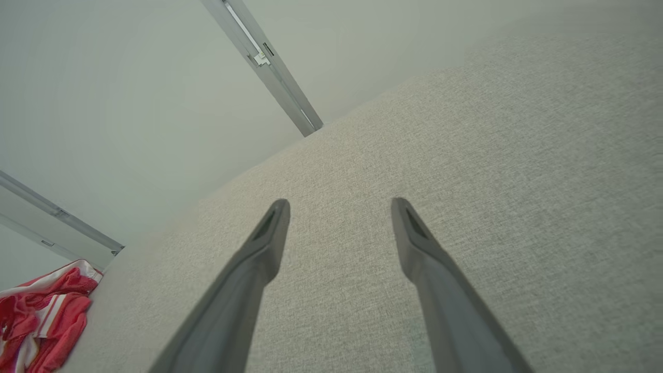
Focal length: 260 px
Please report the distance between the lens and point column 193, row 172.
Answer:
Point column 193, row 172 sits about 84.7 cm away.
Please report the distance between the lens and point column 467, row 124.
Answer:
Point column 467, row 124 sits about 24.5 cm away.
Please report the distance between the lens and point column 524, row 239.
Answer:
Point column 524, row 239 sits about 15.5 cm away.
